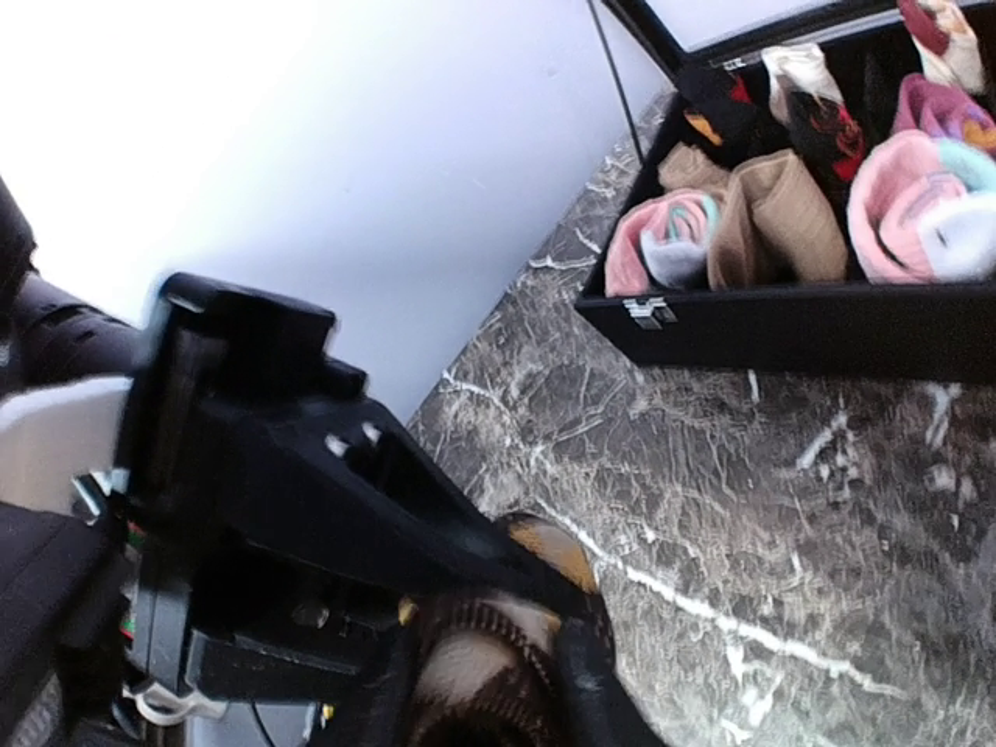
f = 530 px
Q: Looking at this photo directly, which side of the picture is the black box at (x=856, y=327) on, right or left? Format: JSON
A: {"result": "right"}
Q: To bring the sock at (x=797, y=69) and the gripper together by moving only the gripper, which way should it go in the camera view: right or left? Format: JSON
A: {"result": "right"}
